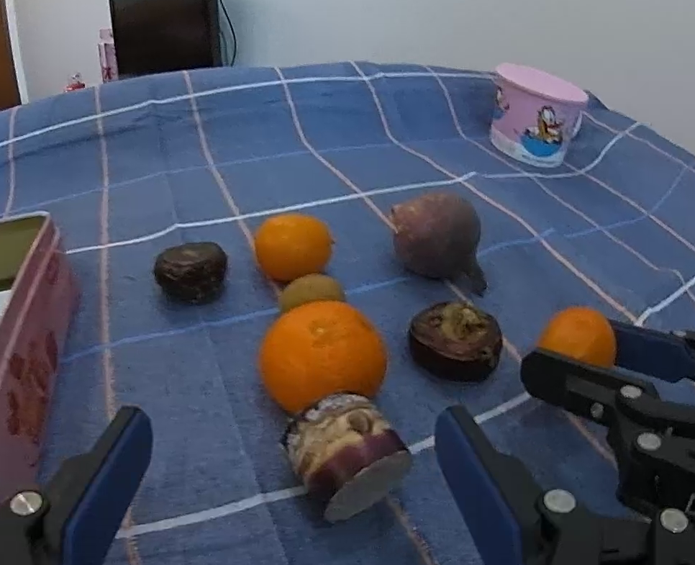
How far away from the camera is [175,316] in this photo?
198 millimetres

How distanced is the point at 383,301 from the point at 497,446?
0.094m

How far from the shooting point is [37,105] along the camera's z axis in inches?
12.48

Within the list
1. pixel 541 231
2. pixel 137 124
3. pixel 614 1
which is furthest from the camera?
pixel 614 1

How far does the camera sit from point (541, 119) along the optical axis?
378mm

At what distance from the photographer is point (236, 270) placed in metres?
0.231

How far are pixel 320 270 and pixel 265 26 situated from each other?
1506 mm

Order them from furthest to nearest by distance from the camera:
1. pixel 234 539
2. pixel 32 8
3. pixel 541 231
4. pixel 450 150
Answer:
1. pixel 32 8
2. pixel 450 150
3. pixel 541 231
4. pixel 234 539

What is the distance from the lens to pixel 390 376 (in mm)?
183

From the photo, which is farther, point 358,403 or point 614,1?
point 614,1

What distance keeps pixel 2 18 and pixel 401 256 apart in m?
4.484

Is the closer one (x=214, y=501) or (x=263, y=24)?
(x=214, y=501)

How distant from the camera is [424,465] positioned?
149mm

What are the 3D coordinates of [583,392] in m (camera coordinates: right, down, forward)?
(0.078, 0.035, 0.126)

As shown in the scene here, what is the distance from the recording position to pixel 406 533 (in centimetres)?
12.7

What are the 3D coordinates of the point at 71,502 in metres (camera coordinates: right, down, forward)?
(-0.050, 0.041, 0.063)

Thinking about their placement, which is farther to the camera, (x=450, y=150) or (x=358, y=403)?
(x=450, y=150)

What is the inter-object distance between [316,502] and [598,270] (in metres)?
0.234

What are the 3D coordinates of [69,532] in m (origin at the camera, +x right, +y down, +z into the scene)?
(-0.047, 0.044, 0.056)

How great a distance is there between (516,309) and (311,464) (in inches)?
5.79

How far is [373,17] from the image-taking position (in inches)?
45.48

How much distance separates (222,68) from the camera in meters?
0.386

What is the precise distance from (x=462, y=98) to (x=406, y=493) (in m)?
0.435
